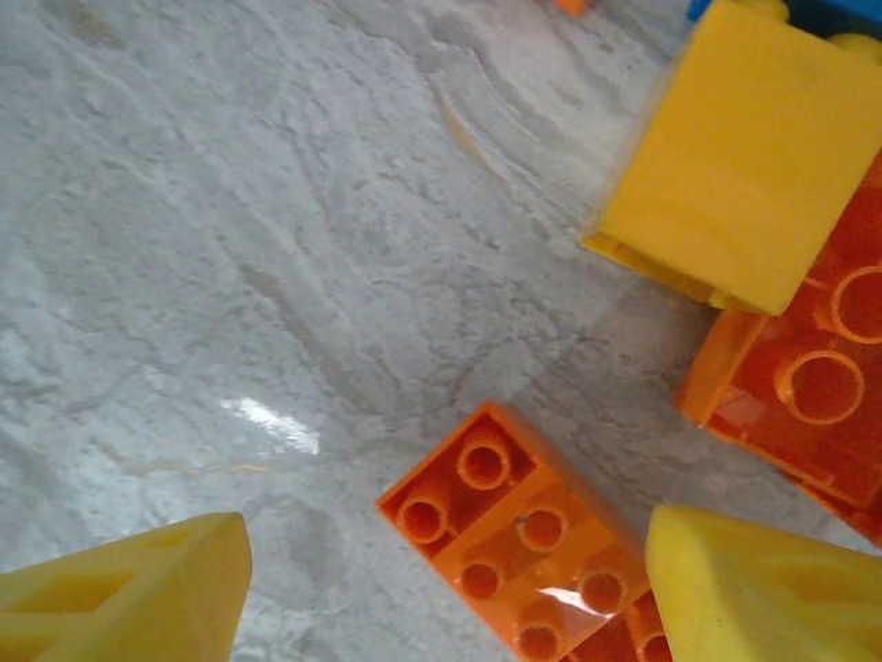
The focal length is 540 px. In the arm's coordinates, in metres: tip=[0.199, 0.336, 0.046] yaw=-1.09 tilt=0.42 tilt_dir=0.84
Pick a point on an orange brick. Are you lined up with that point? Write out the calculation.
Orange brick: at (531, 545)
Spot straight below the gripper: (457, 510)
Offset right in the image: about 0.015 m
Offset up in the image: about -0.004 m
Image right, in the arm's axes = (cos(yaw), sin(yaw)) = (cos(-1.09), sin(-1.09)) = (0.462, -0.887)
Image up, in the arm's axes = (-sin(yaw), cos(yaw)) = (0.887, 0.462)
Move = offset right * image right + offset up * image up = 0.015 * (0.462, -0.887) + (-0.004) * (0.887, 0.462) = (0.003, -0.015) m
Goal = tip + move = (0.199, 0.336) + (0.003, -0.015) = (0.202, 0.321) m
Length of the move = sqrt(0.003^2 + (-0.015)^2) = 0.015 m
Lined up (within 0.02 m)? 0.015 < 0.02, so yes
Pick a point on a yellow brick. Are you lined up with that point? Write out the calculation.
Yellow brick: at (744, 152)
Spot straight below the gripper: (457, 510)
Offset right in the image: about 0.047 m
Offset up in the image: about 0.062 m
Image right, in the arm's axes = (cos(yaw), sin(yaw)) = (cos(-1.09), sin(-1.09)) = (0.462, -0.887)
Image up, in the arm's axes = (-sin(yaw), cos(yaw)) = (0.887, 0.462)
Move = offset right * image right + offset up * image up = 0.047 * (0.462, -0.887) + 0.062 * (0.887, 0.462) = (0.077, -0.013) m
Goal = tip + move = (0.199, 0.336) + (0.077, -0.013) = (0.276, 0.323) m
Length of the move = sqrt(0.077^2 + (-0.013)^2) = 0.078 m
Lined up (within 0.02 m)? 0.078 >= 0.02, so no
